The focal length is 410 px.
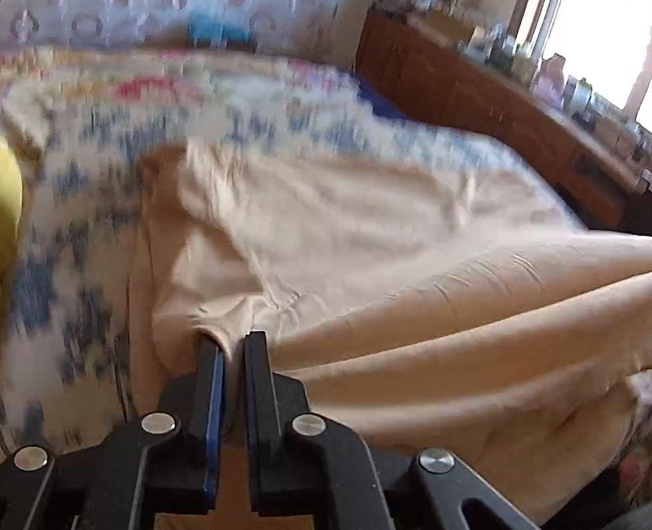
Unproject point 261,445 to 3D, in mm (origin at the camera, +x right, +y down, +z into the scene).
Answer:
(-11, 35, 75)

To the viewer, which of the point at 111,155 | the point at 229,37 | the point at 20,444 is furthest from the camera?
the point at 229,37

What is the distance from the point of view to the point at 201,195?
0.273 m

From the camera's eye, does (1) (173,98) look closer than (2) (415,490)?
No

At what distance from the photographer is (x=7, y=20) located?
127.3 cm

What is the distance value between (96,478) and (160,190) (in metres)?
0.254

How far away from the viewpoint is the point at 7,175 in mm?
418

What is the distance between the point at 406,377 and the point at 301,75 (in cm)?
147.6

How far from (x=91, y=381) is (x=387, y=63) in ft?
7.579

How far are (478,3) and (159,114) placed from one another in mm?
2286

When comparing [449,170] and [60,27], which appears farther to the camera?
[60,27]

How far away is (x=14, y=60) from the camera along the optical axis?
0.901 m

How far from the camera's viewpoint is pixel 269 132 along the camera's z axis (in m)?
0.427

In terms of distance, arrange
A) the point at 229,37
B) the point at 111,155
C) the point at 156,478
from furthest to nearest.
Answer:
the point at 229,37 > the point at 111,155 > the point at 156,478

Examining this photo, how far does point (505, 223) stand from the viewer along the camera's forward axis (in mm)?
418

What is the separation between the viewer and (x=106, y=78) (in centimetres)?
101.0

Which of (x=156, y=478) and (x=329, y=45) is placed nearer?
(x=156, y=478)

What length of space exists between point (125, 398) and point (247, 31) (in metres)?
2.128

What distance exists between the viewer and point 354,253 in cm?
31.1

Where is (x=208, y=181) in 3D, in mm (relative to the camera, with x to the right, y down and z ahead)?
(-85, -61, 290)

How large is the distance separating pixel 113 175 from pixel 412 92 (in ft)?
6.499

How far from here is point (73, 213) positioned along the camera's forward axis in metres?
0.258

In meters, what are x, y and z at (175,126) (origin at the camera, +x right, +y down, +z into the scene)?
(-0.149, -0.141, 0.384)
